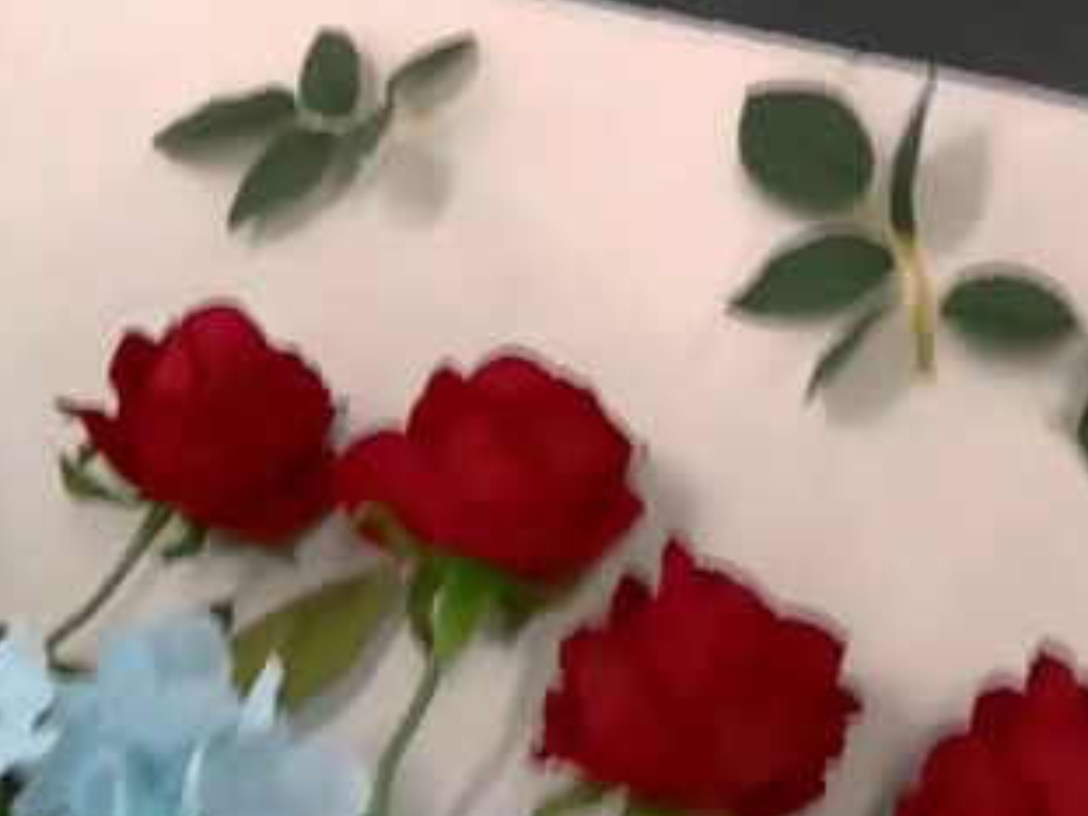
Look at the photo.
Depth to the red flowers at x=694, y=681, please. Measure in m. Somewhere near 0.345 m.
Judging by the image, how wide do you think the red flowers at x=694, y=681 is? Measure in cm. About 7.6 cm.
